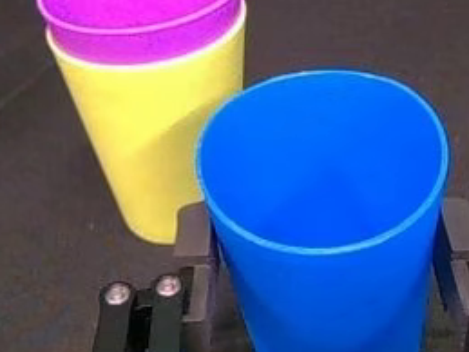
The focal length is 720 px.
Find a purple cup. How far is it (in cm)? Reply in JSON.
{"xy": [147, 0], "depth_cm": 24.8}
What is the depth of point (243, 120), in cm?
18.9
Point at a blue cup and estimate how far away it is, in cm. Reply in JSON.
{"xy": [323, 164], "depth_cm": 20.5}
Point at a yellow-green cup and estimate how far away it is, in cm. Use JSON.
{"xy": [147, 113], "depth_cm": 21.0}
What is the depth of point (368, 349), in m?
0.172
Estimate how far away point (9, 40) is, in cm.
38.7
